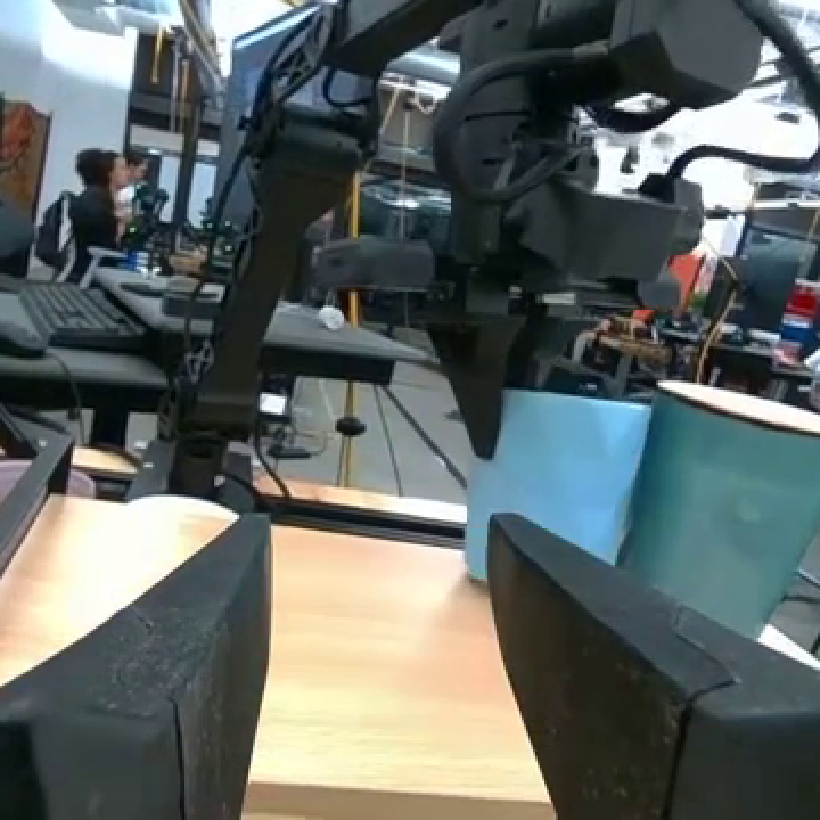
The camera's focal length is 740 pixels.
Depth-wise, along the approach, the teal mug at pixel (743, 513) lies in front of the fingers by 221 mm.
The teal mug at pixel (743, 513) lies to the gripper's right.
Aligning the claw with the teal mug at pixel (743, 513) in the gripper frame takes 195 mm to the right and 114 mm down.
